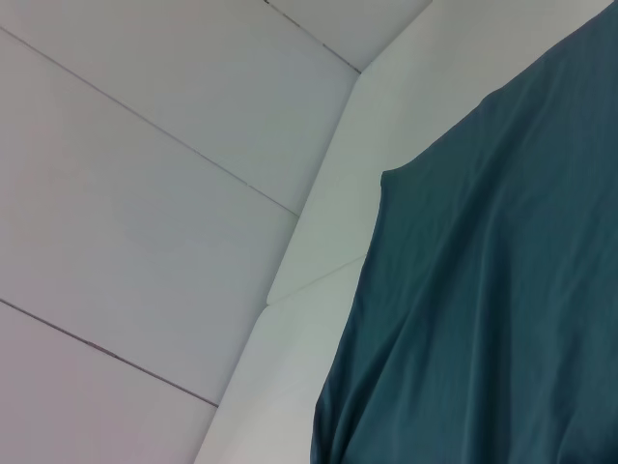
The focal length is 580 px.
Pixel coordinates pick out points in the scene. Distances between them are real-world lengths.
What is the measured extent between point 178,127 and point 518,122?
697 mm

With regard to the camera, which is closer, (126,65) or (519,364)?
(519,364)

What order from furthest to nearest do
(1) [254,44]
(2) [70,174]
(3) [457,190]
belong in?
(1) [254,44] → (2) [70,174] → (3) [457,190]

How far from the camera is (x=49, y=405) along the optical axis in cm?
86.5

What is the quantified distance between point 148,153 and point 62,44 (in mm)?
236

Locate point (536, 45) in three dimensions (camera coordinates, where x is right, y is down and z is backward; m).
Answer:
(0.243, -0.207, -0.646)

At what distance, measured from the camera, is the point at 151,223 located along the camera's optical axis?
101.6 cm

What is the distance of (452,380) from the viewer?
1.500 ft

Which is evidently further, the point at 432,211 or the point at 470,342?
the point at 432,211

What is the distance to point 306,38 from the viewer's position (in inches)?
51.24

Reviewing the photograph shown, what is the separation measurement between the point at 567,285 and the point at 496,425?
4.16 inches

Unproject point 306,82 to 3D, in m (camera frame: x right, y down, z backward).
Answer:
(-0.017, -0.330, -1.270)

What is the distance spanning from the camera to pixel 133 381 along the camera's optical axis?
0.927 metres

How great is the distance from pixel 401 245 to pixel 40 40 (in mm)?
758

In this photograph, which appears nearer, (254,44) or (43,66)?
(43,66)

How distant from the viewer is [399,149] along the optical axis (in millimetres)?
856

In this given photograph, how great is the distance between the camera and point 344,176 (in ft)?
3.376

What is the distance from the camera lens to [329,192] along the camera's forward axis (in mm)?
1053

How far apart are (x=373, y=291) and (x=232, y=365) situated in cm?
42.7

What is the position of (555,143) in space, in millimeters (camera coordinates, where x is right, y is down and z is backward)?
(207, -79, -507)

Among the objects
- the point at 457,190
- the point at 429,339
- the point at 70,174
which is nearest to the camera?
the point at 429,339

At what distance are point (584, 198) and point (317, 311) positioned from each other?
0.431 m

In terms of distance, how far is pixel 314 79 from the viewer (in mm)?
1282
